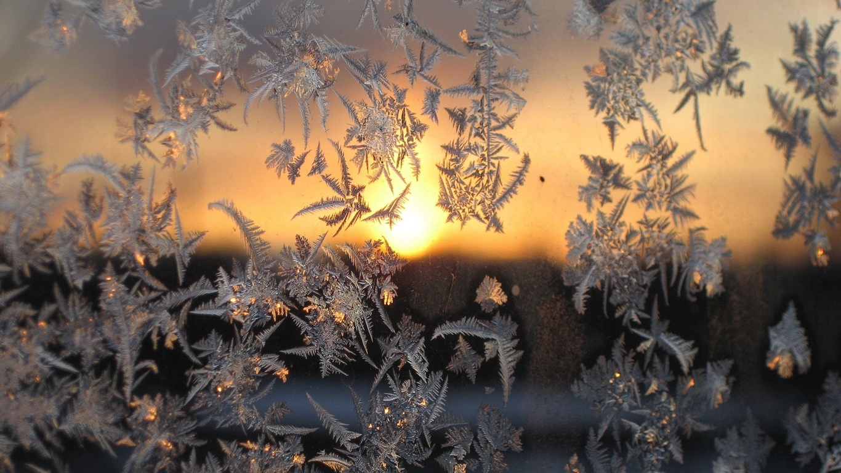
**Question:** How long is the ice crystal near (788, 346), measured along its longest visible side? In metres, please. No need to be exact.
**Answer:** Roughly 0.01 m.

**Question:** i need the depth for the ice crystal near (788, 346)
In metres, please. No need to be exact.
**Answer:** Roughly 0.08 m.

